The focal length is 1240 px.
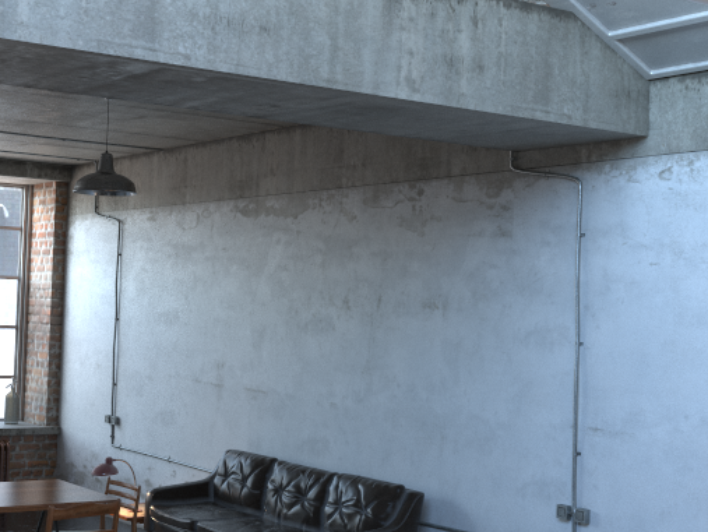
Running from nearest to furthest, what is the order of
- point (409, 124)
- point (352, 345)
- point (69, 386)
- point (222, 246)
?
point (409, 124), point (352, 345), point (222, 246), point (69, 386)

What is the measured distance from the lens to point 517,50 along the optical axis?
7.12 m

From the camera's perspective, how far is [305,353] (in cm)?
1049

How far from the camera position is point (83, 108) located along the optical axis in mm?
10040

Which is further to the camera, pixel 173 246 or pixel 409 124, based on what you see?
pixel 173 246

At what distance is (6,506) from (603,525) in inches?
154

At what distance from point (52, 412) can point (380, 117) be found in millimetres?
8286

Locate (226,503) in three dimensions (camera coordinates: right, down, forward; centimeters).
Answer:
(-109, 203, 1057)

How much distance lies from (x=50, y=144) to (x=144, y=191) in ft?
3.62

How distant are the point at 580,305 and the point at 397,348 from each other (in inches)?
71.9

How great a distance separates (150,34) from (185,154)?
6624mm

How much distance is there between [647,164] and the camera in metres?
7.80

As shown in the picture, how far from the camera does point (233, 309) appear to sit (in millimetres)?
11392

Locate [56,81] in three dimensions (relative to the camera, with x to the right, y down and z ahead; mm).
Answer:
(-1524, -947, 6227)

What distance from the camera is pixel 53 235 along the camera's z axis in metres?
14.3

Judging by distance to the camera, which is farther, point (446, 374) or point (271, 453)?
point (271, 453)

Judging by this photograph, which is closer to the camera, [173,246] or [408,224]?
[408,224]

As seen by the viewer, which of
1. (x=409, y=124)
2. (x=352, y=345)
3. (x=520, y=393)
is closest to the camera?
(x=409, y=124)

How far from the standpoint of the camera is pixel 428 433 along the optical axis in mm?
9247

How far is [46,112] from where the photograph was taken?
10299mm

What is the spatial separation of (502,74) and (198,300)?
5561 mm

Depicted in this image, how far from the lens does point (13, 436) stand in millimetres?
13919

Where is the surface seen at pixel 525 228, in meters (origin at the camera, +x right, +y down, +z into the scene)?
(1.15, -0.26, 8.57)
